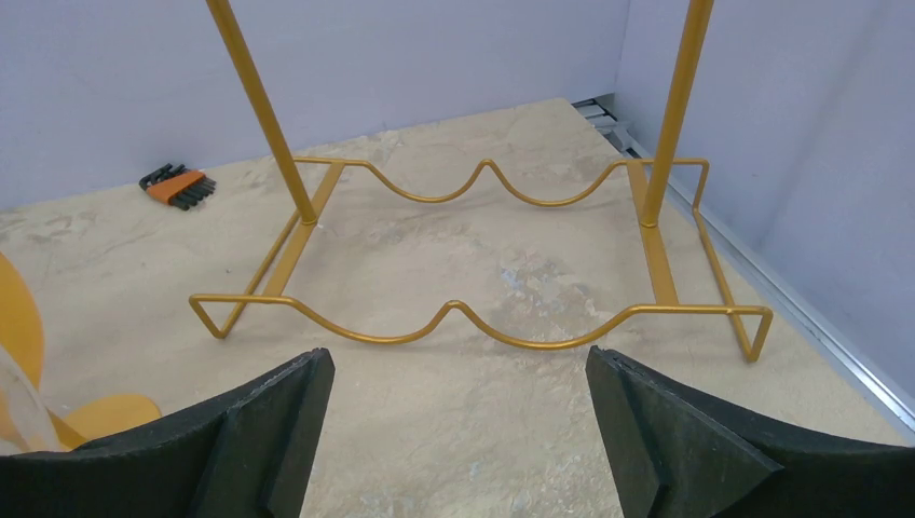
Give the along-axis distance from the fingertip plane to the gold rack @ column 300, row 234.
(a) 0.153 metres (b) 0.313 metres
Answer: a
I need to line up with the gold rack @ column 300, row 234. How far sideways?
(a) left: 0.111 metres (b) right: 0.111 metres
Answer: a
